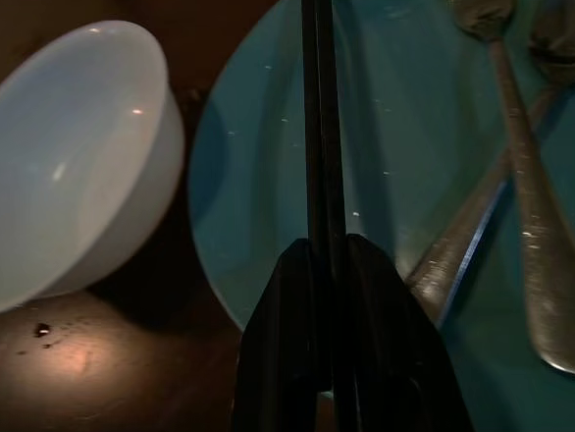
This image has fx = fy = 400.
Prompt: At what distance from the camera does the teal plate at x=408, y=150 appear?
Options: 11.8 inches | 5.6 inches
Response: 5.6 inches

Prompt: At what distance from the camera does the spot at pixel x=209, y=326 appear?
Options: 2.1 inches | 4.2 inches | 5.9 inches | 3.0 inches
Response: 5.9 inches

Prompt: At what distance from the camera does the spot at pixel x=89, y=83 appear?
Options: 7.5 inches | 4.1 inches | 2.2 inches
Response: 7.5 inches

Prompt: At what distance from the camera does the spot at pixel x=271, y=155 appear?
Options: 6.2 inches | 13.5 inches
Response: 6.2 inches

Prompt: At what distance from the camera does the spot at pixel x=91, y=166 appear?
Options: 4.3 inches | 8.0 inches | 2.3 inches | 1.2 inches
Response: 8.0 inches

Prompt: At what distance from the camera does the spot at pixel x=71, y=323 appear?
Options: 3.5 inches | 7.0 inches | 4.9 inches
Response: 7.0 inches

